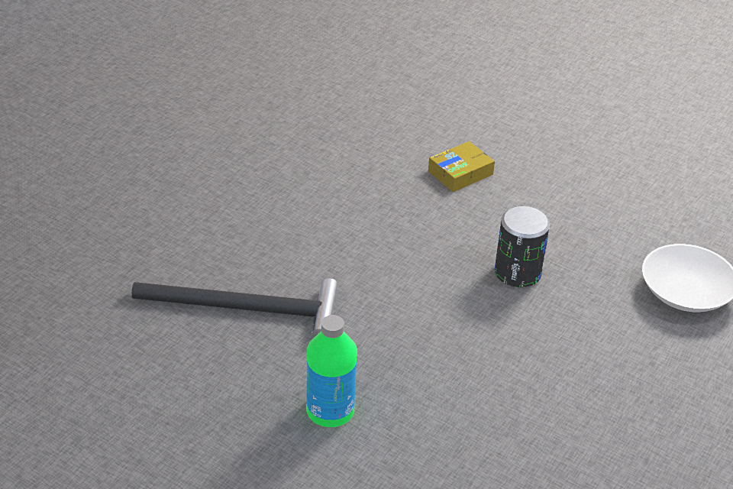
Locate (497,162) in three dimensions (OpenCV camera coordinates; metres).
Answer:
(0.228, -0.143, 2.221)

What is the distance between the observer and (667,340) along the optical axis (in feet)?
6.25

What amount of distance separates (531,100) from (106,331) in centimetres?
93.7

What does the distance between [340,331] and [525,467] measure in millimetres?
313

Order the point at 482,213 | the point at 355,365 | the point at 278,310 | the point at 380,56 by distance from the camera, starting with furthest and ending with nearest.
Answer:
1. the point at 380,56
2. the point at 482,213
3. the point at 278,310
4. the point at 355,365

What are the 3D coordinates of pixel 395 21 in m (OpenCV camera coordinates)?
(0.059, -0.448, 2.564)

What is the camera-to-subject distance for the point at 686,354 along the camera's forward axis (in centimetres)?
188.3

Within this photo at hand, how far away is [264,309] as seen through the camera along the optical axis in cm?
190.4

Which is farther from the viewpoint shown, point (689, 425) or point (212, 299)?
point (212, 299)

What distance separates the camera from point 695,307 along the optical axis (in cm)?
190.6

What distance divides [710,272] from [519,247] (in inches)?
12.71

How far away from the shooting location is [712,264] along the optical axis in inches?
78.88

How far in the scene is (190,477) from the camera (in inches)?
65.99

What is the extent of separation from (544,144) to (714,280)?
0.43 metres

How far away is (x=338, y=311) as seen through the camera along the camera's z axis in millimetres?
1924

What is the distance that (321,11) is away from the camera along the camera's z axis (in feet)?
8.47

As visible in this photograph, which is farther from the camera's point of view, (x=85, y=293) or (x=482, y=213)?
(x=482, y=213)
